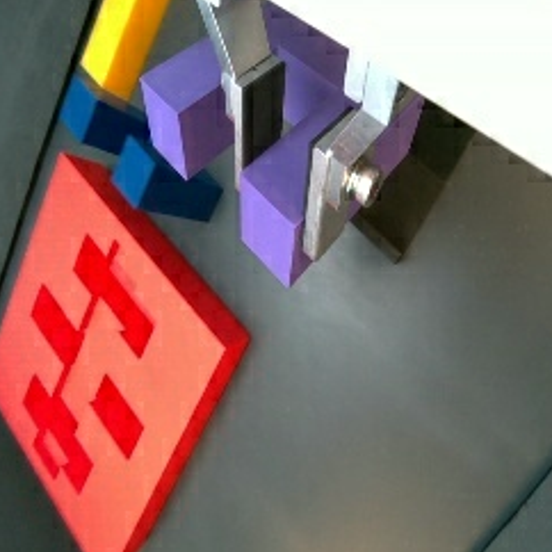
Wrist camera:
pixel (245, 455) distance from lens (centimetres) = 34
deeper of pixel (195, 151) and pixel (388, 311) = pixel (388, 311)
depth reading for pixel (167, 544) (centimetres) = 38
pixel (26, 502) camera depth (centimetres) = 41
